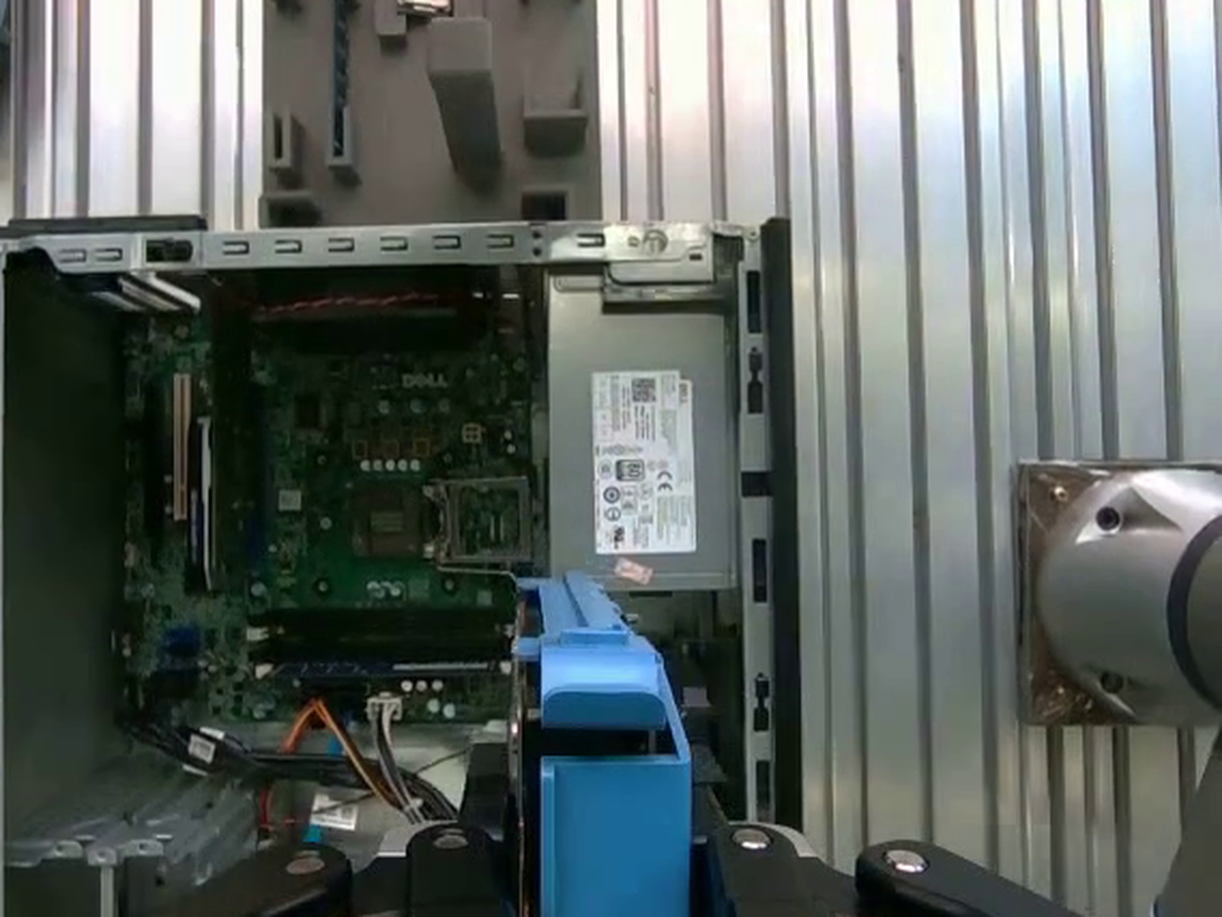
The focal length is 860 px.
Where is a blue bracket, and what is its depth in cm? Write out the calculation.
Location: (613, 810)
Opposite edges: (539, 771), (689, 758)
Apparent span = √((689 - 539)² + (771 - 758)²) = 151 px
Physical span ≈ 2.2 cm
Depth = focal length × physical span / apparent span = 860 × 2.2 / 151 = 12.5 cm
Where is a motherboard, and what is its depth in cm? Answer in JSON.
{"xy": [331, 512], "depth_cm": 50.6}
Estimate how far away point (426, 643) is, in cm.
49.5
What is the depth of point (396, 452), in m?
0.503
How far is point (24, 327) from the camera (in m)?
0.390
